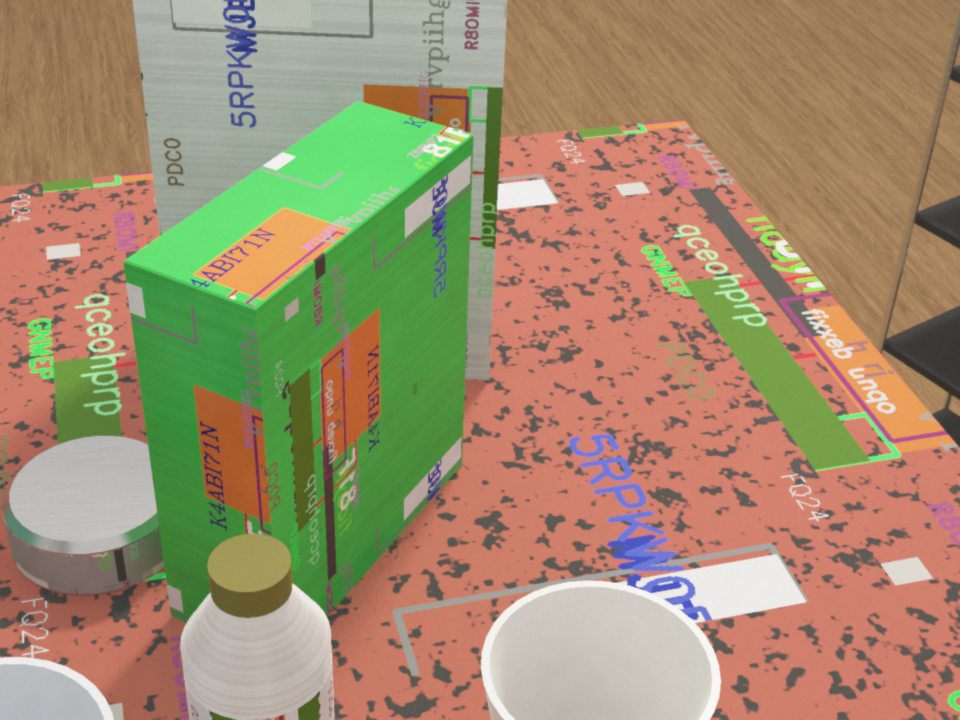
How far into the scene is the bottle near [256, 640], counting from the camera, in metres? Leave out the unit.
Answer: 0.514
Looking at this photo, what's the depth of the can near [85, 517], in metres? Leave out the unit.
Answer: 0.669
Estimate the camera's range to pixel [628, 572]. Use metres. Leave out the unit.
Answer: 0.702
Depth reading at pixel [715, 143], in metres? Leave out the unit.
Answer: 2.958
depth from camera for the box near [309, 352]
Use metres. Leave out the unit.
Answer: 0.574
